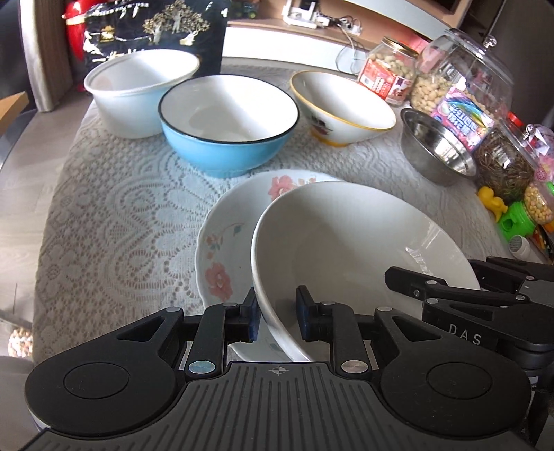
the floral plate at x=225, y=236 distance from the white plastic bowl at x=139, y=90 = 17.5 cm
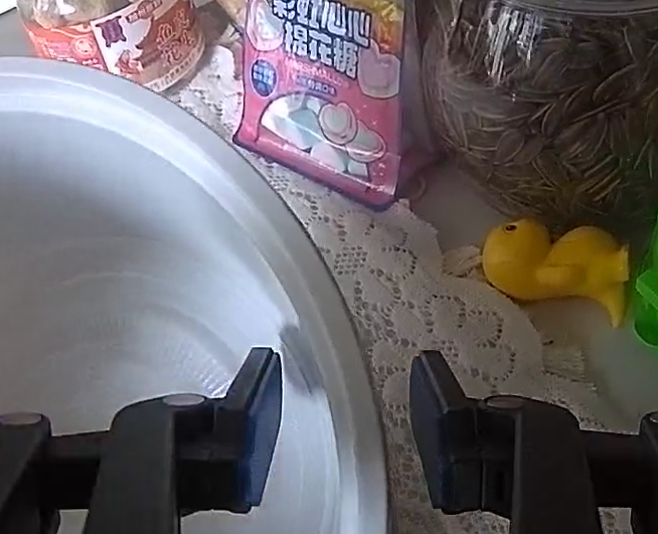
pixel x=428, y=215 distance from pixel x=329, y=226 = 5.3 cm
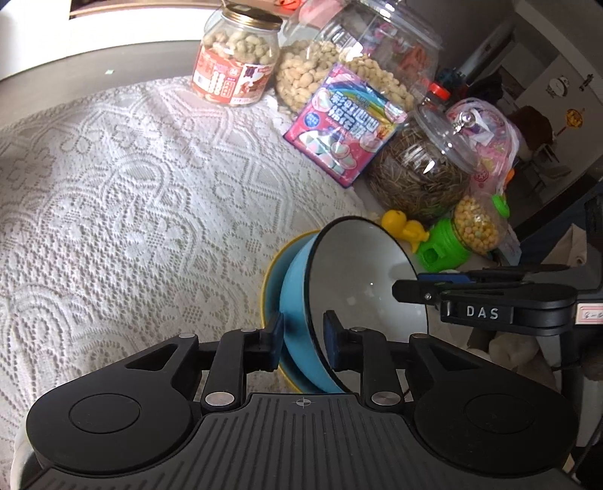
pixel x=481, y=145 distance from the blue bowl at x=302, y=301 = 43.0 cm
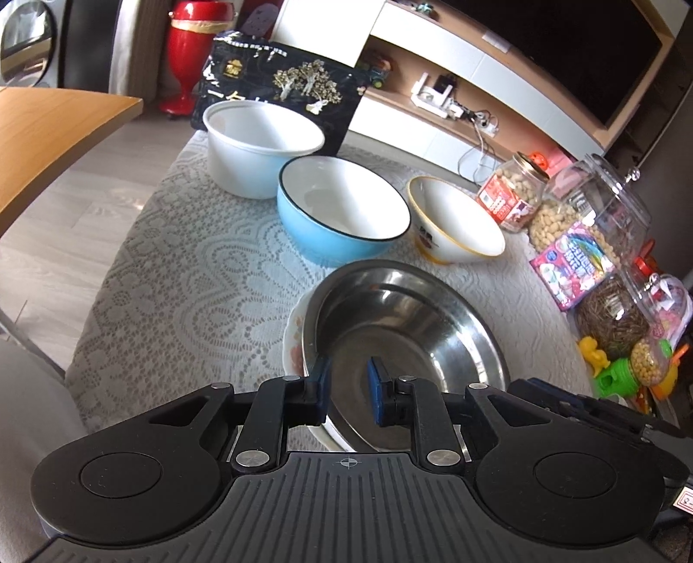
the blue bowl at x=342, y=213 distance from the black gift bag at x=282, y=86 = 20.4 cm
